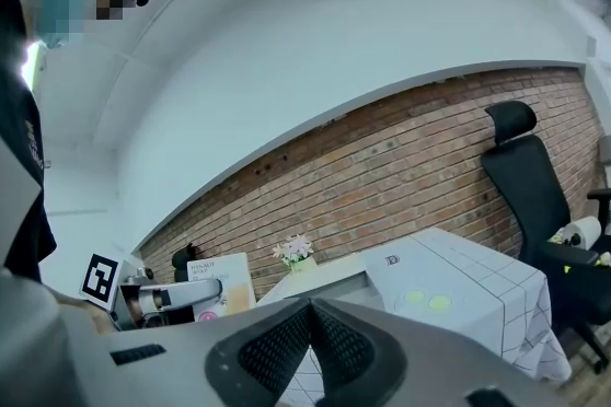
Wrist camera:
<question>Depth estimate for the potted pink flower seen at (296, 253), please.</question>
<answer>around 731 mm</answer>
